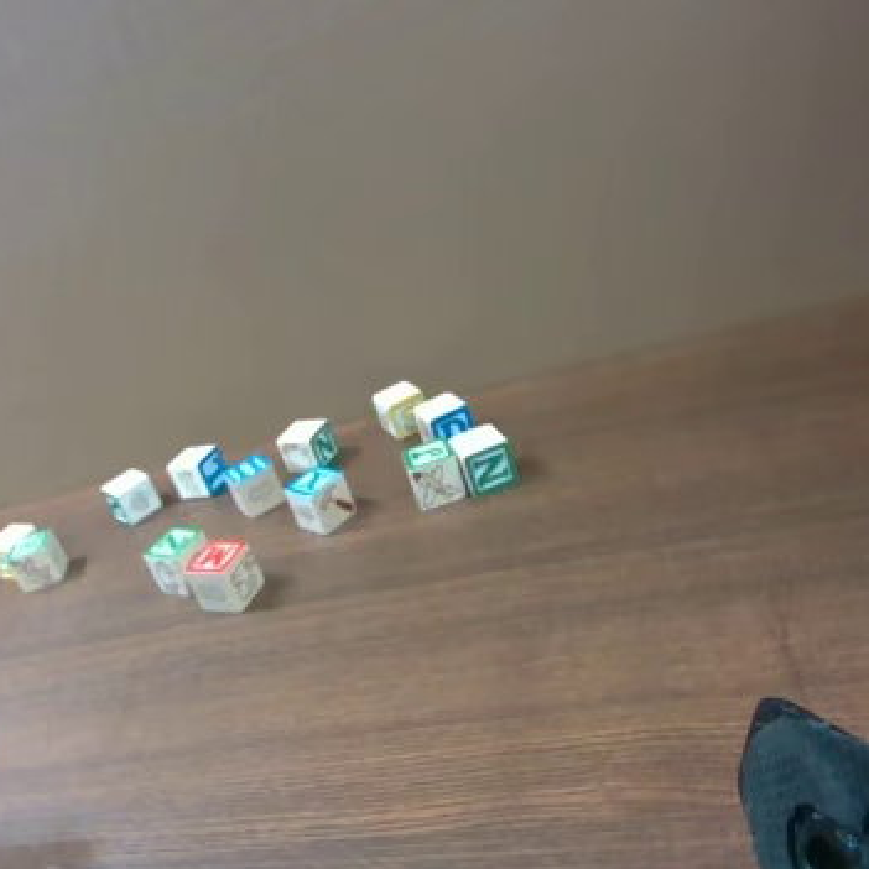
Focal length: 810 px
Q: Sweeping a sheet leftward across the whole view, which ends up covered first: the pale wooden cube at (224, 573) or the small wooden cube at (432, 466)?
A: The small wooden cube.
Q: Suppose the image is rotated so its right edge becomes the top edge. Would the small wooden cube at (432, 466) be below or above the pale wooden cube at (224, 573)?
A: Above.
